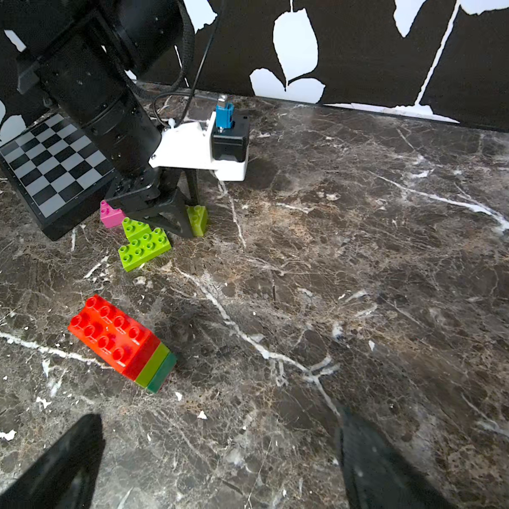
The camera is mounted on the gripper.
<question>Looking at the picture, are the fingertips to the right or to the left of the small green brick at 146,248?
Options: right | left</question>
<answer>right</answer>
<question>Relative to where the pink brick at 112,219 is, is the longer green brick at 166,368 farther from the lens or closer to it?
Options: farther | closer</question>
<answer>closer</answer>
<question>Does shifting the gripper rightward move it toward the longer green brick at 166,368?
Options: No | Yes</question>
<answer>No</answer>
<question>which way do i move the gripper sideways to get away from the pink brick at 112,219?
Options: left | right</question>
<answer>right</answer>
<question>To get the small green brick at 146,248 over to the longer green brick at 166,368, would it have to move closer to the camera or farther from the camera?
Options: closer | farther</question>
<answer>closer</answer>
